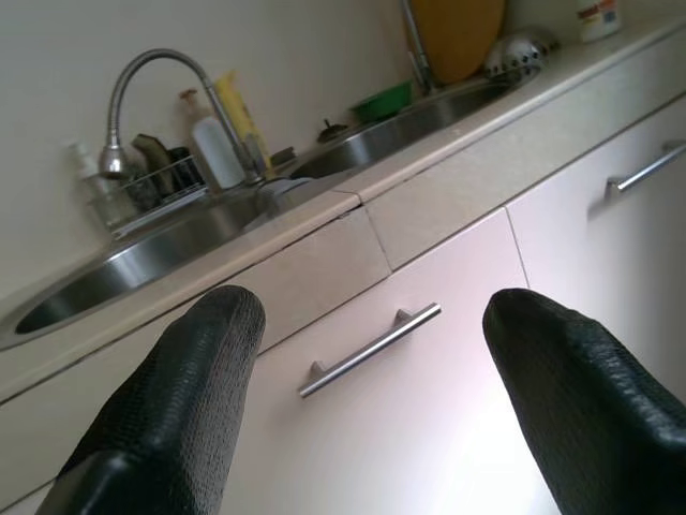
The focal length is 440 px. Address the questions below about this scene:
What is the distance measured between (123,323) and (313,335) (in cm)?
15.2

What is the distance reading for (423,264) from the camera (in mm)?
420

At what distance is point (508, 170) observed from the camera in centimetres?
43.8

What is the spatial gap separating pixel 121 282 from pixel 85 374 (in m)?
0.462

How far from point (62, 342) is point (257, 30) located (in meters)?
0.728

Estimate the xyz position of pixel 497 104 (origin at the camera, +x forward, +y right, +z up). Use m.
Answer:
(0.493, 0.171, 0.173)

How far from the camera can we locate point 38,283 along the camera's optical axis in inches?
30.17

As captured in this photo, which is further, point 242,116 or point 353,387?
point 242,116

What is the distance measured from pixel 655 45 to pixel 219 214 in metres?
0.664

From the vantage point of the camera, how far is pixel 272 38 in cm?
87.3

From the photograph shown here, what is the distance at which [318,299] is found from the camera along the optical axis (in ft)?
1.245

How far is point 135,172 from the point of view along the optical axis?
2.550ft

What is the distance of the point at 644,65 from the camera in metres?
0.491

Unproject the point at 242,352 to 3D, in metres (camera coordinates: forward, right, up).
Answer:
(0.087, -0.021, -0.019)

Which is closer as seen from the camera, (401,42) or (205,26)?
(205,26)

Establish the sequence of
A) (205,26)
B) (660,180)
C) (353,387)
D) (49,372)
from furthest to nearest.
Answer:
(205,26)
(660,180)
(353,387)
(49,372)

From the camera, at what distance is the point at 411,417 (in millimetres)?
452
